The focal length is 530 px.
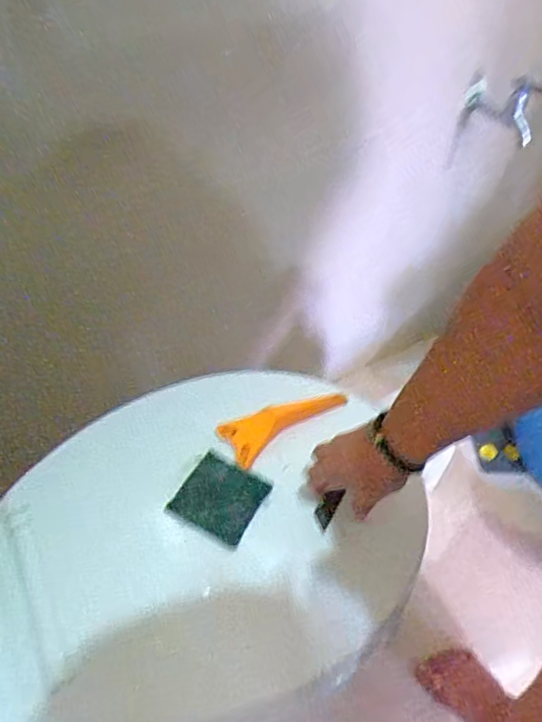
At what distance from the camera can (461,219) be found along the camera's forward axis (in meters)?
1.153

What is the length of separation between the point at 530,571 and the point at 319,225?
0.766 metres

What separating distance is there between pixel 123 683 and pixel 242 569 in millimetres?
133

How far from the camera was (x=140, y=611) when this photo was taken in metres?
0.469

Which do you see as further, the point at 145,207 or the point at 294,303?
the point at 294,303

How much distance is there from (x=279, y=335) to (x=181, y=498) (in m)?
0.589

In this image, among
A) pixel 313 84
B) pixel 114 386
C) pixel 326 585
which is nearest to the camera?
pixel 326 585

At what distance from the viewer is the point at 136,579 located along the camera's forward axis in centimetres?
47.7

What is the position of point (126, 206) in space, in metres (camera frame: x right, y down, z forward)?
(-0.173, -0.186, 0.635)

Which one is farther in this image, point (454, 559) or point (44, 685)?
point (454, 559)

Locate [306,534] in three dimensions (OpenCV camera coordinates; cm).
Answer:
(3.4, 16.9, 51.5)

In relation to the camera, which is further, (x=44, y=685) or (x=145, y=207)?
(x=145, y=207)

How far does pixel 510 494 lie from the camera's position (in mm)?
1028

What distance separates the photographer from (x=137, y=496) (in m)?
0.520

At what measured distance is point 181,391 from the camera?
2.030 feet

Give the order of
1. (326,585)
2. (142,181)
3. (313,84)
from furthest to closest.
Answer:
(313,84) → (142,181) → (326,585)

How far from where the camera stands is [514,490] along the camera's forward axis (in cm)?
102.8

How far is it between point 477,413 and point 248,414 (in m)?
0.254

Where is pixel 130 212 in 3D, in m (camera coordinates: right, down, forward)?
(-0.174, -0.183, 0.656)

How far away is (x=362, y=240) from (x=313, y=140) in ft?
0.991

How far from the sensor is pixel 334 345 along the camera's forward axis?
1185mm

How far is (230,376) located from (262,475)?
14.2 cm

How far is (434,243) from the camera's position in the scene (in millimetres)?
1169
